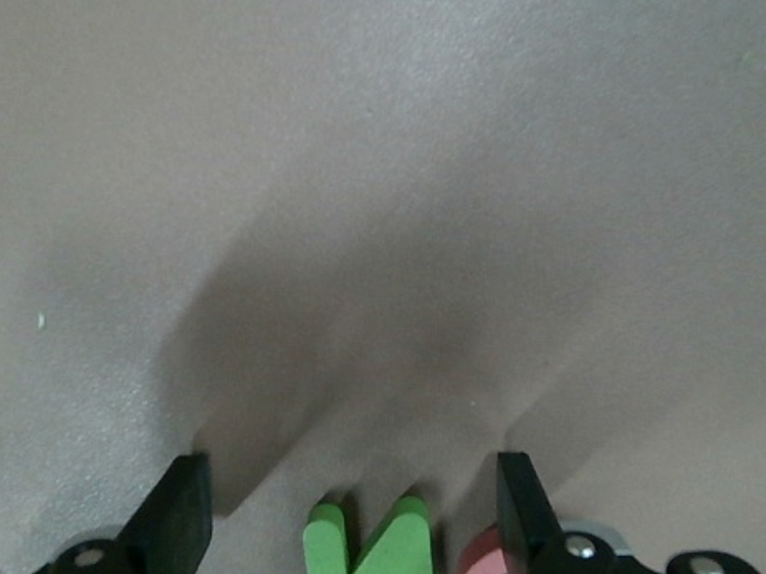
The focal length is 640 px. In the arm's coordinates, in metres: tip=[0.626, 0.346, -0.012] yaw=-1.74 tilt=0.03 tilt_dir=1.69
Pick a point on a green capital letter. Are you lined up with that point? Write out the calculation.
Green capital letter: pixel (396, 556)
Going straight down, the gripper lands at: (351, 477)
Error right in the image ≈ 0.011 m
Error up in the image ≈ -0.012 m
Image right, in the arm's axes = (cos(yaw), sin(yaw)) = (cos(-1.74), sin(-1.74)) = (-0.168, -0.986)
Image up, in the arm's axes = (-sin(yaw), cos(yaw)) = (0.986, -0.168)
Move = error right × image right + error up × image up = 0.011 × (-0.168, -0.986) + (-0.012) × (0.986, -0.168) = (-0.014, -0.009) m
Goal = tip + move = (0.626, 0.346) + (-0.014, -0.009) = (0.612, 0.337) m
Length of the move = √((-0.014)² + (-0.009)²) = 0.017 m
Lined up (within 0.02 m)? 0.017 < 0.02, so yes
